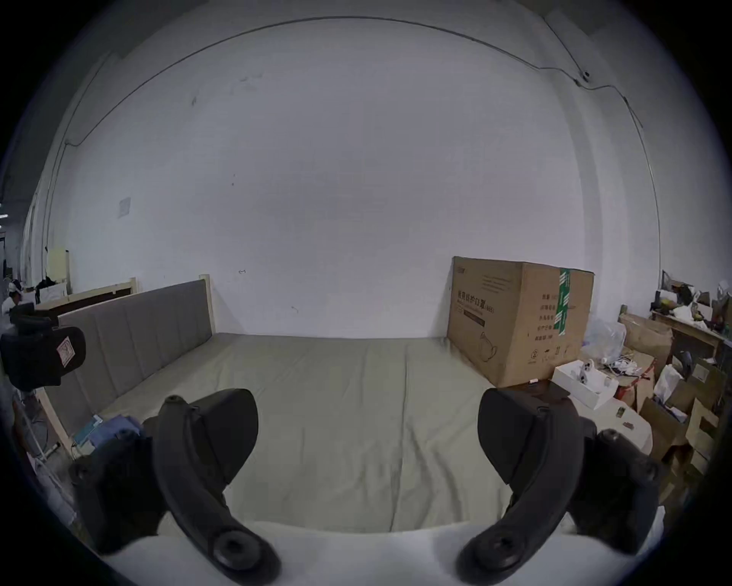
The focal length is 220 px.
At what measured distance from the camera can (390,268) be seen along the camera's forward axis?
1.20 meters

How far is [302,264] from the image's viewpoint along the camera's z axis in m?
1.17

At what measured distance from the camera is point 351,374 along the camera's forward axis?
842mm

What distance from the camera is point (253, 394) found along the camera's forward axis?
0.64m

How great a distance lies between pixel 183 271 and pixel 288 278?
803 millimetres

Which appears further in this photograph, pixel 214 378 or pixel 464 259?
pixel 464 259

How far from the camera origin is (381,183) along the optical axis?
1.11m

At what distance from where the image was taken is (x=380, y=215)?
1.14 meters

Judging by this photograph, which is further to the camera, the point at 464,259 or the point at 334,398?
the point at 464,259

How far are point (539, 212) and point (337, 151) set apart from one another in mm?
1394

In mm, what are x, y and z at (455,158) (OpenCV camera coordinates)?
(542, -817, 1081)

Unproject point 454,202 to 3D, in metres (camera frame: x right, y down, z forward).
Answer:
(0.521, -0.538, 1.136)

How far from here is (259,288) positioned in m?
1.18

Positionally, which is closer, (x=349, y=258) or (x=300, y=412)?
(x=300, y=412)

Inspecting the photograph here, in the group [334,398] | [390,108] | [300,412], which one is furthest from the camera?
[390,108]

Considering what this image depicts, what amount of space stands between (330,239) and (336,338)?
0.56 meters

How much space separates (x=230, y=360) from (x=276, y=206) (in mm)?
851

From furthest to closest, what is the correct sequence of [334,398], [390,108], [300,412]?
[390,108] > [334,398] > [300,412]

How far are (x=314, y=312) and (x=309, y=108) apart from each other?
1275 millimetres

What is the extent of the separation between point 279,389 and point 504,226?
1492mm

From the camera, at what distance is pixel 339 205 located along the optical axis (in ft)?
3.68

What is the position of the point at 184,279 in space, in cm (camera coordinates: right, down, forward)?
(-123.0, -9.3, 113.2)

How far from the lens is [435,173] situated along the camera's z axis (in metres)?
1.10
